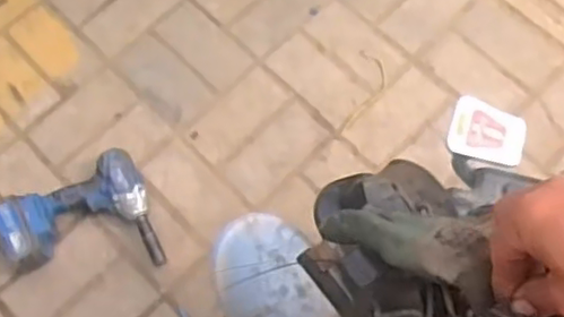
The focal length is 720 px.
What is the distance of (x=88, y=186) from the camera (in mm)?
1171

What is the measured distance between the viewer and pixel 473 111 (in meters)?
0.78

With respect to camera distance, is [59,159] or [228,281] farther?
[59,159]

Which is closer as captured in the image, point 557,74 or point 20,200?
point 20,200

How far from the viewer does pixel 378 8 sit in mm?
1312

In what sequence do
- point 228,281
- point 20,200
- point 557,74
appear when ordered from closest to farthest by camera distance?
point 228,281 < point 20,200 < point 557,74

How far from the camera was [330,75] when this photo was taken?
1.26 meters

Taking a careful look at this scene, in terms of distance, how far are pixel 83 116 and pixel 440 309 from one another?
0.91 meters

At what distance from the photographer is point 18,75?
128.2cm

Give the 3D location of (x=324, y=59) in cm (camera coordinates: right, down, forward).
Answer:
(7.6, -17.6, 126.8)

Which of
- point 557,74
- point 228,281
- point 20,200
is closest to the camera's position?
point 228,281

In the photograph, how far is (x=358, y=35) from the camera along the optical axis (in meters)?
1.29

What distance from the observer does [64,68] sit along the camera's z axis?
4.220 feet

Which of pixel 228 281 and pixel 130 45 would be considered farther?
pixel 130 45

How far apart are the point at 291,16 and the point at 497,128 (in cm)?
61.1

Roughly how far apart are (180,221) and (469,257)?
782 millimetres

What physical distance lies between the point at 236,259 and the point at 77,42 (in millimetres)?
708

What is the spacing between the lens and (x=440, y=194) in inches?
30.71

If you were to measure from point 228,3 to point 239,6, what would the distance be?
20 mm

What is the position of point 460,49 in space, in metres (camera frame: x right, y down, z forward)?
(0.316, -0.193, 1.261)

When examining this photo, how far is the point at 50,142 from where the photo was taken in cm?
123.4

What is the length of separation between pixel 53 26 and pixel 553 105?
2.952 feet

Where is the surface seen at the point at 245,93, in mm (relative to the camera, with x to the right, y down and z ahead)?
(-64, -115, 1257)
